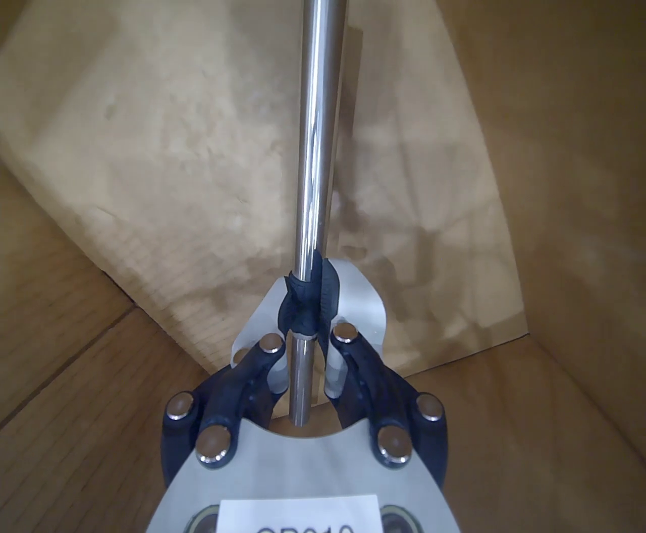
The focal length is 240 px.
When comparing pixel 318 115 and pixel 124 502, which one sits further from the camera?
pixel 124 502

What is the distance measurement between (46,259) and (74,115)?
8.0 centimetres

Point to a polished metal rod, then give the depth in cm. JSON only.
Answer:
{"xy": [316, 126], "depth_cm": 8.5}

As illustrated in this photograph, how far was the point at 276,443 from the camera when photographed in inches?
2.33

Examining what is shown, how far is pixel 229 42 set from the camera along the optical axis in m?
0.095

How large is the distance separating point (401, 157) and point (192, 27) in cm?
10.5

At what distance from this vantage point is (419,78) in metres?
0.095

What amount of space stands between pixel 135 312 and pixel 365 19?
20.3cm

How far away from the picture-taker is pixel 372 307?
94mm

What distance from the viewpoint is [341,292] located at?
9.6cm

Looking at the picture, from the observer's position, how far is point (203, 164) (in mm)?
119

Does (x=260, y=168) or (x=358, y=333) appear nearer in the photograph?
(x=358, y=333)

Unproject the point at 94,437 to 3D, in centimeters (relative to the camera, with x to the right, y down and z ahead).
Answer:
(-11.3, 8.6, 11.8)

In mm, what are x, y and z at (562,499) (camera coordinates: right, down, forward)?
(100, 92, 85)

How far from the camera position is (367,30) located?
8.9cm

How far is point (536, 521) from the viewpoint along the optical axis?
8.5 cm

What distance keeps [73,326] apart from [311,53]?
173mm
